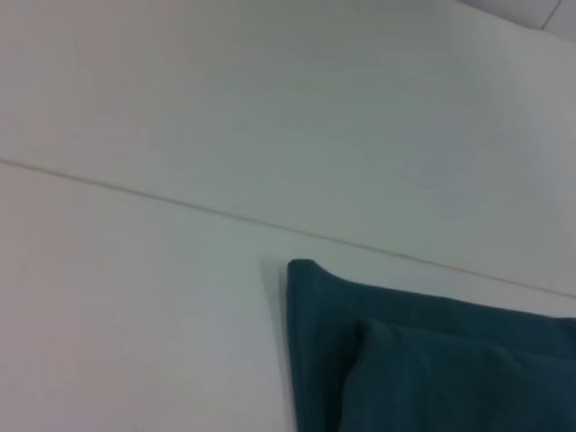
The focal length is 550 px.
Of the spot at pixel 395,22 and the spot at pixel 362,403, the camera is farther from the spot at pixel 395,22.
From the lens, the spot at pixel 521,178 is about 45.9 cm away.
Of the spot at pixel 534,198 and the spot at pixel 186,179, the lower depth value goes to the spot at pixel 186,179.
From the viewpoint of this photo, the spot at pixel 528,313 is 33.1 cm away.
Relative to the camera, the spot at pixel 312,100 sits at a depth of 43.4 cm.
